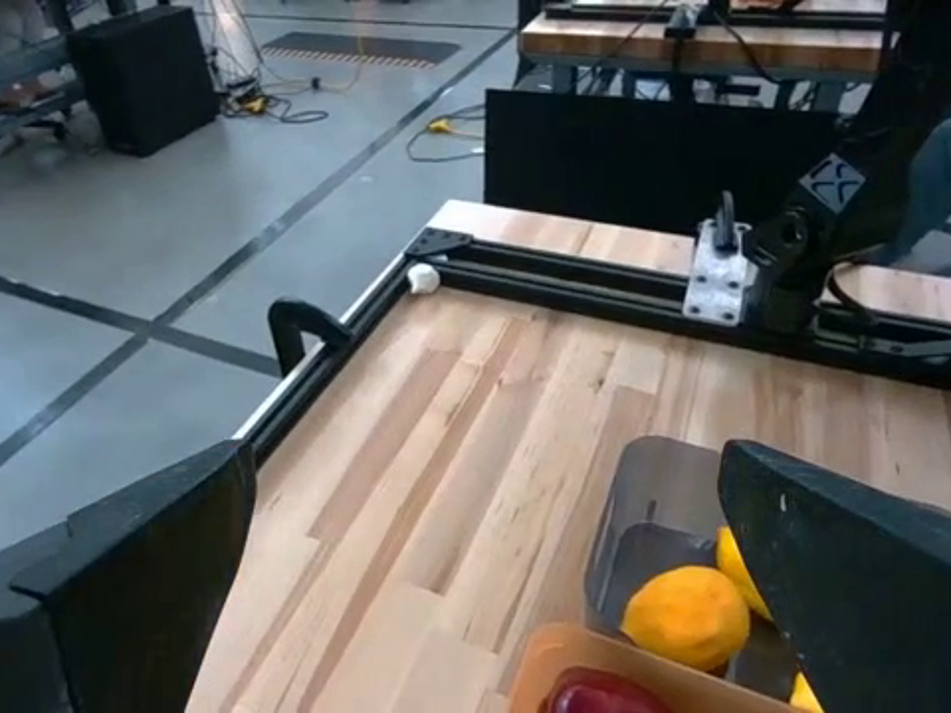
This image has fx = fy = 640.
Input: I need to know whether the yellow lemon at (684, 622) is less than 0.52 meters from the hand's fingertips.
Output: Yes.
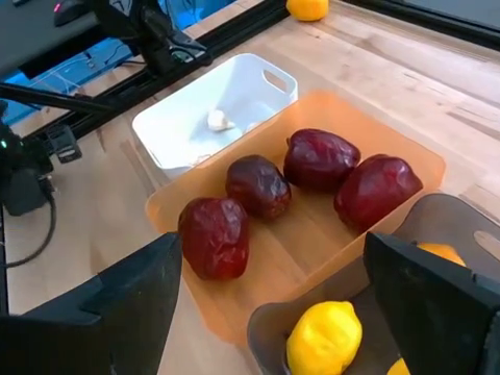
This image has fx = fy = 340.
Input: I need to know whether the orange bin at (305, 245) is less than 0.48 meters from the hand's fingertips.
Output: Yes.
